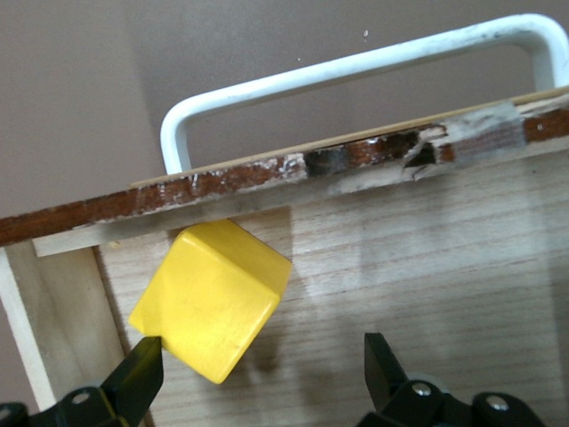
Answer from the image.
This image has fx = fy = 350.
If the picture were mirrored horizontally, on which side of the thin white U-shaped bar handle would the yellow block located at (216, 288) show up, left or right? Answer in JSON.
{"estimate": "right"}
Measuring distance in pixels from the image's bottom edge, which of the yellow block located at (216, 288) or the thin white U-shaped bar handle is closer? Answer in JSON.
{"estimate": "the yellow block"}
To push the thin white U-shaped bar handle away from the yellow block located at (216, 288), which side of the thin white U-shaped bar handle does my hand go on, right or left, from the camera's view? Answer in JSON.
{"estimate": "left"}
